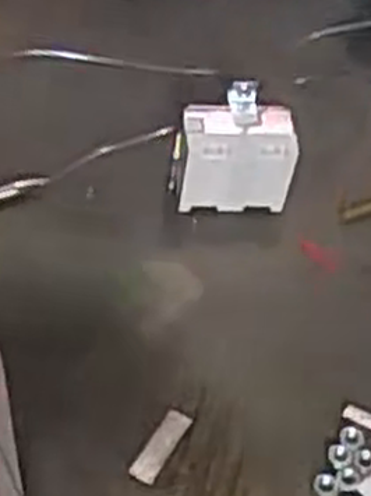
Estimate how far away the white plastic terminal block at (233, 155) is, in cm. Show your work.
Opposite edges: (236, 81), (235, 213)
True span ~ 4.3 cm
Apparent span = sqrt((236 - 235)**2 + (213 - 81)**2) = 132 px
Focal length ~ 1060 px
Depth = focal length * true span / apparent span = 1060 * 4.3 / 132 = 34.5 cm
